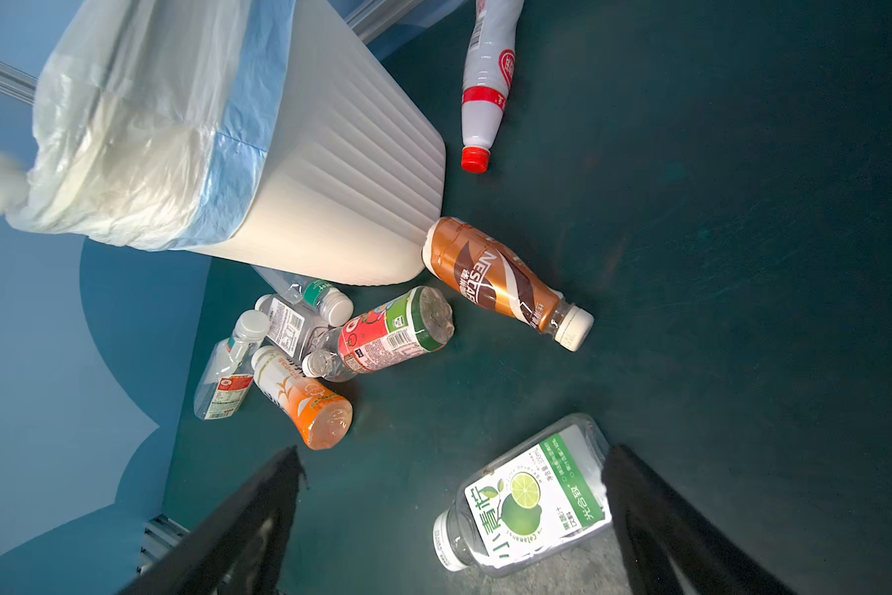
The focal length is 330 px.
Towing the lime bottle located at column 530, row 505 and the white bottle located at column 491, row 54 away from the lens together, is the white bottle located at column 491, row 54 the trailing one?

no

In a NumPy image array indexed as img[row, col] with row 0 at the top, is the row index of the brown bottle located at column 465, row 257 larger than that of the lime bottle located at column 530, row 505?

no

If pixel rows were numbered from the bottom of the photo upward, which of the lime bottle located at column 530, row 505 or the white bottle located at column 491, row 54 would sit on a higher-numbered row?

the white bottle

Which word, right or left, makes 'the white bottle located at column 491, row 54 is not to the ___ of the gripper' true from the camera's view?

left

